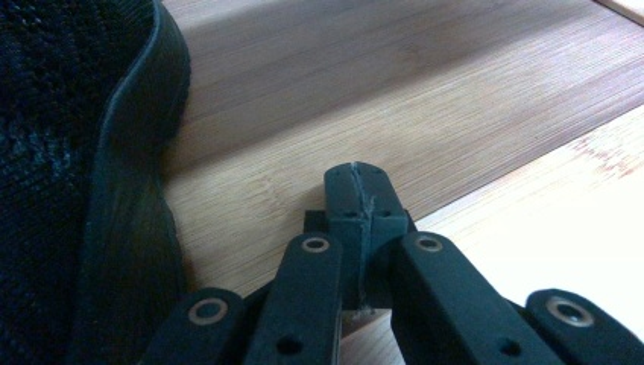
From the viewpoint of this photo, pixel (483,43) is 16.0 cm away.
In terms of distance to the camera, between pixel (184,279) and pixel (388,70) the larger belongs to pixel (388,70).
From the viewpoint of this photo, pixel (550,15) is 16.9 cm away.
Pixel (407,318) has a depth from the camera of 6.8 cm.
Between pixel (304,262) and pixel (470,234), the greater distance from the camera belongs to pixel (470,234).
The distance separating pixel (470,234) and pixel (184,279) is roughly 9.5 cm.
